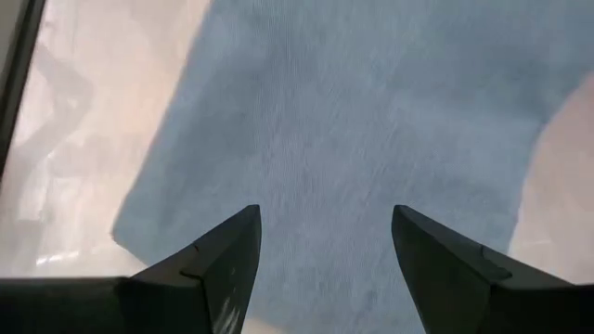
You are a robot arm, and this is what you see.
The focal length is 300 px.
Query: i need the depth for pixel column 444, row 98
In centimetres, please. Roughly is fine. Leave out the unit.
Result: 25
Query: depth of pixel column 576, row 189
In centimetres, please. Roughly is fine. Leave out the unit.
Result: 23
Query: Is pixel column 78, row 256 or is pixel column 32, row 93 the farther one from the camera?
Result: pixel column 32, row 93
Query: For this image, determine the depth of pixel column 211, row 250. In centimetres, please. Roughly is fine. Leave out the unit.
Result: 7
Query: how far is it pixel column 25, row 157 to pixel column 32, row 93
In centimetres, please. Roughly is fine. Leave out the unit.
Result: 6
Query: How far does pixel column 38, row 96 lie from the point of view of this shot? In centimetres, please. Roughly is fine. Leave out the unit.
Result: 25
